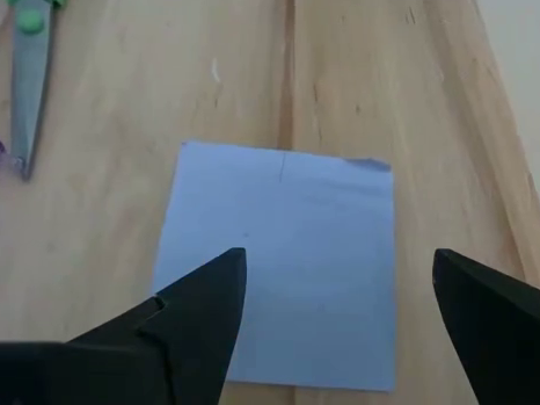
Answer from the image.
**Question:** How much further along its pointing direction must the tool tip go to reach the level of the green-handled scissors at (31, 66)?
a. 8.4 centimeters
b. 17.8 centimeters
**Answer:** a. 8.4 centimeters

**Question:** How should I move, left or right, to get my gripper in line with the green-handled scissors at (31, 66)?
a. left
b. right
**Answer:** a. left

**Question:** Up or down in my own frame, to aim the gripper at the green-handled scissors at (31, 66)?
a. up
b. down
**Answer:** a. up

